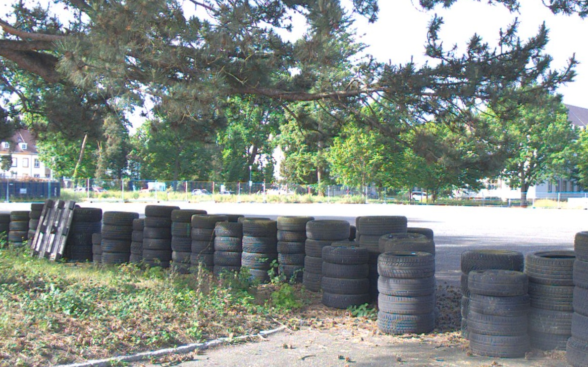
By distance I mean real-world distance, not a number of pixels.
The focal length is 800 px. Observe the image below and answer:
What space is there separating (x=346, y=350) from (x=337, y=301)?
2.40 m

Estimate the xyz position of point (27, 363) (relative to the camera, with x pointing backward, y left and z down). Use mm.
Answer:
(-6460, 2115, 1365)

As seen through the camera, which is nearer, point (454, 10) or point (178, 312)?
point (178, 312)

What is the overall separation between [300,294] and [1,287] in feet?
13.1

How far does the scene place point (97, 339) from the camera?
6932 millimetres

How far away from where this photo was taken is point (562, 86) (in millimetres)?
10203

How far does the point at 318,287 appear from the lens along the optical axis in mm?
11596

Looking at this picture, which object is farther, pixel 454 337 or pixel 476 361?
pixel 454 337

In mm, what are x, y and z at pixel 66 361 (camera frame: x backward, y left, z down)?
(-6616, 1858, 1389)

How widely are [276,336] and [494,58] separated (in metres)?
5.21

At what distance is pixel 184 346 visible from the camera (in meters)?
7.39

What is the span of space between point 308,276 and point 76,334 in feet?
16.8

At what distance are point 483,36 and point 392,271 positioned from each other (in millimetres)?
4524

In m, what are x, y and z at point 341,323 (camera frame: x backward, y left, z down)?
(-9.16, -0.55, 1.54)

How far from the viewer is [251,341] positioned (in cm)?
796

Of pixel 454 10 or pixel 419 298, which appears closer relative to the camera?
pixel 419 298

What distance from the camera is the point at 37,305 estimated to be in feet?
25.5

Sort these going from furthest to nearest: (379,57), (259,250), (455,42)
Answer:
1. (259,250)
2. (455,42)
3. (379,57)

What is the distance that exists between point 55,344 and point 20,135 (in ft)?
33.0

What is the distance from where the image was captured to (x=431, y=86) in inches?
470

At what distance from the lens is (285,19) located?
15100mm

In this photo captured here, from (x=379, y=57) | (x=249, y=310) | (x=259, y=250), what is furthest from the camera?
(x=259, y=250)

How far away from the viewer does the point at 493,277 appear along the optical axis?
7362 millimetres
